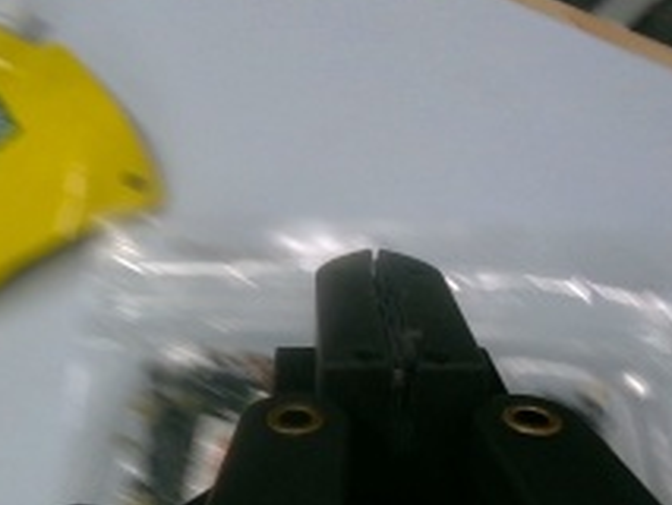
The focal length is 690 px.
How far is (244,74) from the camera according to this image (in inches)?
11.86

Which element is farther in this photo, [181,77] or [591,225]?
[181,77]

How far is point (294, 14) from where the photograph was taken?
0.327m

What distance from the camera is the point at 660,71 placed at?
0.306 meters

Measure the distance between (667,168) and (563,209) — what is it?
49 millimetres

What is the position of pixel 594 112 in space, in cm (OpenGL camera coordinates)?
(10.6, 5.8, -29.0)

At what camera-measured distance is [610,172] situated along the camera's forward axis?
271mm

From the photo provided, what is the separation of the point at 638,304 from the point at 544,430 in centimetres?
18.2

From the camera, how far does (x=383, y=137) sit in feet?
0.919

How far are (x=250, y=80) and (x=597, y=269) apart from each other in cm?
16.1

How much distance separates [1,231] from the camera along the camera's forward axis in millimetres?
230

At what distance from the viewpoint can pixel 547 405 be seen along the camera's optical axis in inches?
3.03

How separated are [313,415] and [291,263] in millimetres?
161

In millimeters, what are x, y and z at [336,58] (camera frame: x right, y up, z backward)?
(0, 86, -309)

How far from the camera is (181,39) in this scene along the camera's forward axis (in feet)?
1.034

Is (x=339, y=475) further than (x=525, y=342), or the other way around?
(x=525, y=342)

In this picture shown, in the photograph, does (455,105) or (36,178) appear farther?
(455,105)

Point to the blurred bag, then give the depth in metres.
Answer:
(190,377), 0.203 metres
